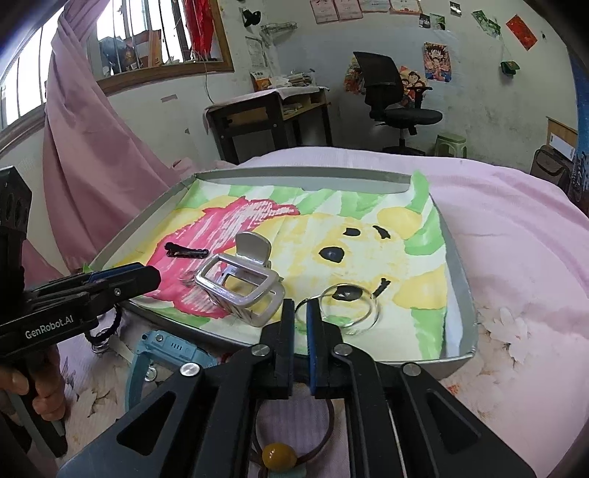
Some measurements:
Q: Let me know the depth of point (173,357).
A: 10.7 cm
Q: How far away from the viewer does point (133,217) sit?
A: 50.8 cm
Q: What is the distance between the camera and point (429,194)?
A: 21.5 cm
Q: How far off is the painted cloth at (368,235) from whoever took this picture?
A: 22.3 cm
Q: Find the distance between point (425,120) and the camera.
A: 119.1 cm
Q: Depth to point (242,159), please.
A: 119.6 cm
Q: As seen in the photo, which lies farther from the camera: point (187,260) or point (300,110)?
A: point (300,110)
